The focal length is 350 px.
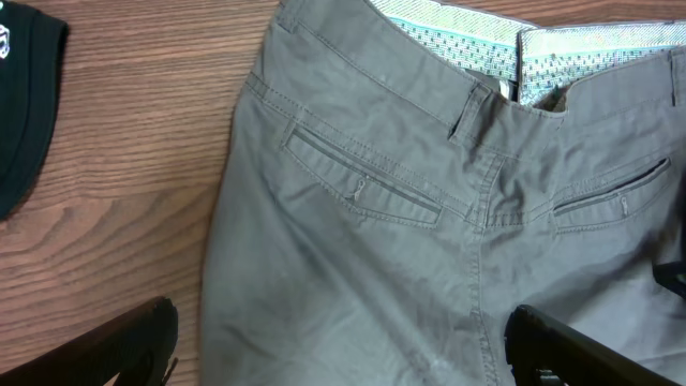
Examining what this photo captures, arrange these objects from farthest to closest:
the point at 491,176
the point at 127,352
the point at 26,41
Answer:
the point at 491,176, the point at 26,41, the point at 127,352

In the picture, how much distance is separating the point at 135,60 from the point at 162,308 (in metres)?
0.21

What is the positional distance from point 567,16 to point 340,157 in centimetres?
23.0

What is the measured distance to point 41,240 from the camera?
23.4 centimetres

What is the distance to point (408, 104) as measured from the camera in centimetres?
27.3

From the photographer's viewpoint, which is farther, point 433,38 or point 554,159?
point 554,159

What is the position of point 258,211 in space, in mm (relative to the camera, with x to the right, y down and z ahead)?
(-64, 13, 259)

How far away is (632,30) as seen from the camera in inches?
11.94

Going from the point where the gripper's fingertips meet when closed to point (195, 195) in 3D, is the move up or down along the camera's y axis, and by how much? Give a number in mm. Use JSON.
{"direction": "up", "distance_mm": 32}

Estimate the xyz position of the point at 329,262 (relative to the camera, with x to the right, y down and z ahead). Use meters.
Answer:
(-0.012, 0.053, 0.271)

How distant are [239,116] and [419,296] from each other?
20.0 centimetres

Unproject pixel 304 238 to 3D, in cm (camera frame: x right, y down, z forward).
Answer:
(-3.0, 3.4, 26.6)

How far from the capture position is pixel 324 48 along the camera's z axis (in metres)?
0.26

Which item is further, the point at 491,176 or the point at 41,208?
the point at 491,176

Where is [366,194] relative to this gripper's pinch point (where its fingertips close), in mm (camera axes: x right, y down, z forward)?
(18, -33, 177)

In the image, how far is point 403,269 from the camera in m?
0.28

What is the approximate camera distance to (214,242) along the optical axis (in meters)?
0.25

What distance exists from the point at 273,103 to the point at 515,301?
0.859ft

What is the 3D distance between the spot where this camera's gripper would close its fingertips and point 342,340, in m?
0.20

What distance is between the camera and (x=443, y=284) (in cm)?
29.0

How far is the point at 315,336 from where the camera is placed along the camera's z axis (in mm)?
273

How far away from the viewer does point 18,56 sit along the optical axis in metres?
0.22

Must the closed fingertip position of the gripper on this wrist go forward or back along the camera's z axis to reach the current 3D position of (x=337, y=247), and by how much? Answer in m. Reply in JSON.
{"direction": "forward", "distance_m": 0.176}

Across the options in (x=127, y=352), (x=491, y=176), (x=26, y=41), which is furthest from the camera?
(x=491, y=176)

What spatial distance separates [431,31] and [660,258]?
30.4cm

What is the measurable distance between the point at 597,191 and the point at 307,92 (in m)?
0.27

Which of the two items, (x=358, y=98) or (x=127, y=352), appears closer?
(x=127, y=352)
